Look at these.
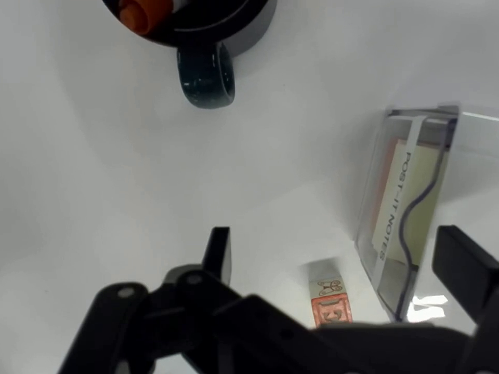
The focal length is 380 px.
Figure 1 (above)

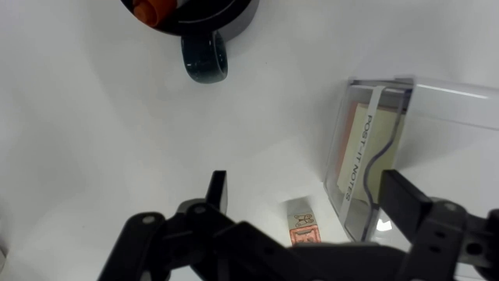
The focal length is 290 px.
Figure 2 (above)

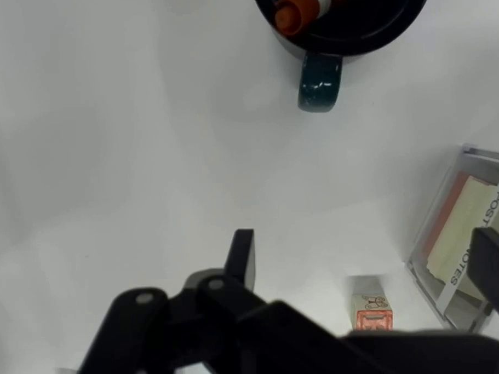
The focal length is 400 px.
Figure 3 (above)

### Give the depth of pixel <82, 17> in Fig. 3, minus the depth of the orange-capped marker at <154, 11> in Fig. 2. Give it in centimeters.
15.7

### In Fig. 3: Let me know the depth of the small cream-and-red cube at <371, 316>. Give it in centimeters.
32.1

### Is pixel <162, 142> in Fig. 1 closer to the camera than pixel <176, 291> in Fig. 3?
yes

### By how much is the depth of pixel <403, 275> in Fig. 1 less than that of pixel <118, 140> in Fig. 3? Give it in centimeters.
15.7

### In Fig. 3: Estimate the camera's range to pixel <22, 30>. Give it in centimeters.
34.0

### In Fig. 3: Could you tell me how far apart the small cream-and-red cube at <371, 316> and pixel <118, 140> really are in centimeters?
25.6

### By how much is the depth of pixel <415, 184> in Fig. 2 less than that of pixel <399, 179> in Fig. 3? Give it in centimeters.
16.1

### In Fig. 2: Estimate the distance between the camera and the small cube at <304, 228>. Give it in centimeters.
29.3

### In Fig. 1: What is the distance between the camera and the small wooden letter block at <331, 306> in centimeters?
30.2

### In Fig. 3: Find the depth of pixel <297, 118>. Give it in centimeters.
32.8

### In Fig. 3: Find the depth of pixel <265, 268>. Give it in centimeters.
35.8

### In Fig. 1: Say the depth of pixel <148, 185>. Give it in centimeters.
32.6

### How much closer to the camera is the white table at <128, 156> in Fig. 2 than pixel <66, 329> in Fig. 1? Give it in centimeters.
4.9

